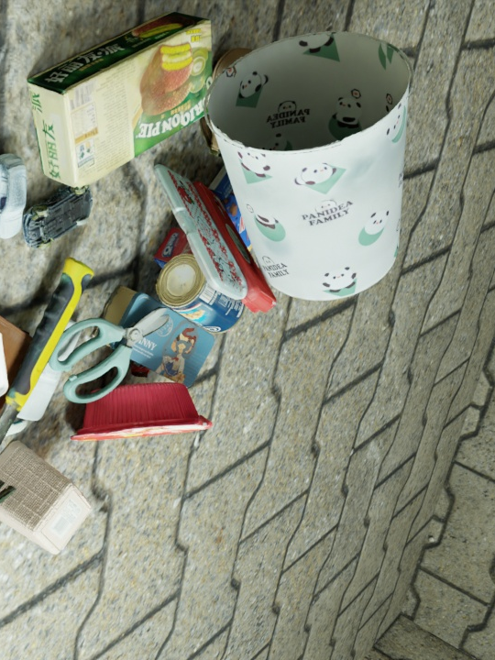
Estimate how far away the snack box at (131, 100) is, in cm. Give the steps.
Opposite edges: (37, 141), (212, 58)
Real span ≈ 21.7 cm
Apparent span = √((212 - 37)² + (141 - 58)²) = 194 px
Focal length ≈ 840 px
Distance = focal length · real span / apparent span = 840 · 21.7 / 194 = 94.0 cm
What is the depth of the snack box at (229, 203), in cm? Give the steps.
Opposite edges: (219, 170), (250, 251)
Real span ≈ 12.8 cm
Apparent span = √((250 - 219)² + (251 - 170)²) = 87 px
Distance = focal length · real span / apparent span = 840 · 12.8 / 87 = 123.6 cm
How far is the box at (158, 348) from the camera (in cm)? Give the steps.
Opposite edges: (103, 310), (200, 370)
Real span ≈ 15.4 cm
Apparent span = √((200 - 103)² + (370 - 310)²) = 114 px
Distance = focal length · real span / apparent span = 840 · 15.4 / 114 = 113.5 cm
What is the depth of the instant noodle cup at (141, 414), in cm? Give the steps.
Opposite edges: (72, 436), (211, 425)
Real span ≈ 18.9 cm
Apparent span = √((211 - 72)² + (436 - 425)²) = 139 px
Distance = focal length · real span / apparent span = 840 · 18.9 / 139 = 114.2 cm
